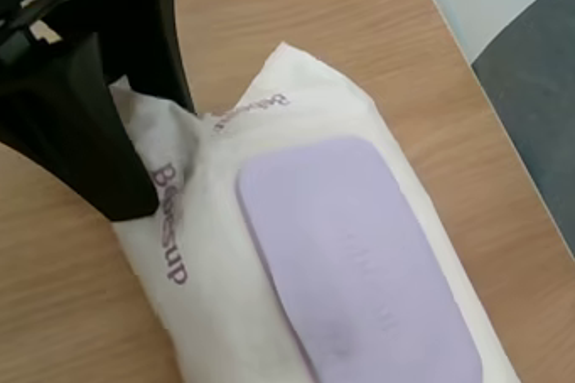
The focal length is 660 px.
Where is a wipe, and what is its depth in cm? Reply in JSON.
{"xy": [275, 341], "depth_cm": 22.0}
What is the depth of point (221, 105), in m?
0.333
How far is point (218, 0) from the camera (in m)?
0.356
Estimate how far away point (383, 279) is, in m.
0.235
